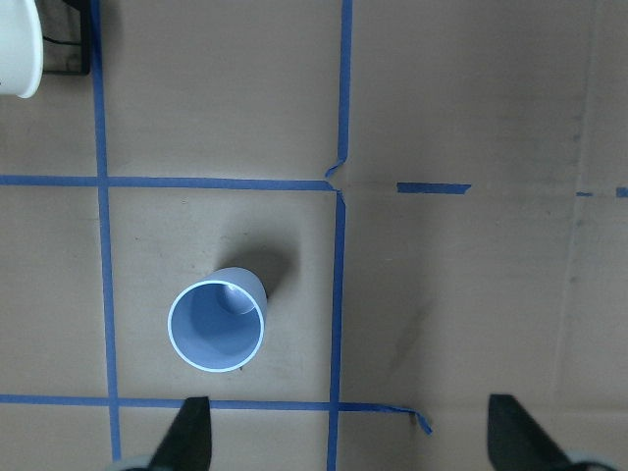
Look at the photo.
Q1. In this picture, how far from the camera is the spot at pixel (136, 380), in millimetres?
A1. 495

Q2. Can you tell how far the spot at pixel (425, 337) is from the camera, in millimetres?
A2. 485

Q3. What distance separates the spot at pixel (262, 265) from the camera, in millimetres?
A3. 474

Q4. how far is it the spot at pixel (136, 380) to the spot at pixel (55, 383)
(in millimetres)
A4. 90

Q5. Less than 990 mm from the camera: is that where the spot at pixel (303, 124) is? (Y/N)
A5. Y

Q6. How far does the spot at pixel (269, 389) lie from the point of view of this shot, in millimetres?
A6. 497

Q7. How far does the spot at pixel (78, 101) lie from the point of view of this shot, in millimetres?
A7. 447

